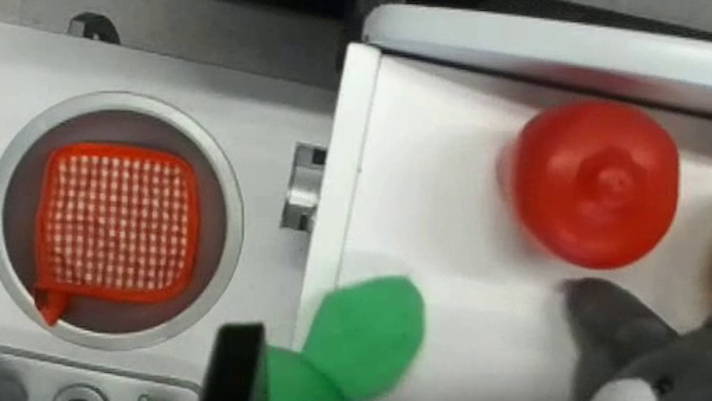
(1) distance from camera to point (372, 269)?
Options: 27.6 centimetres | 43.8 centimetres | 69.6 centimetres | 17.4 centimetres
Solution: 27.6 centimetres
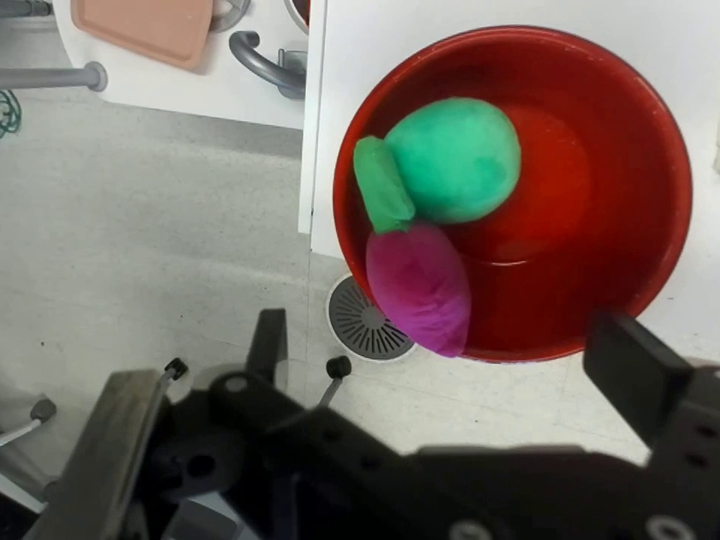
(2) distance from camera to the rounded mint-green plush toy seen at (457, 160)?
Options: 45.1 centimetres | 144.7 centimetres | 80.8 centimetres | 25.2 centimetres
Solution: 25.2 centimetres
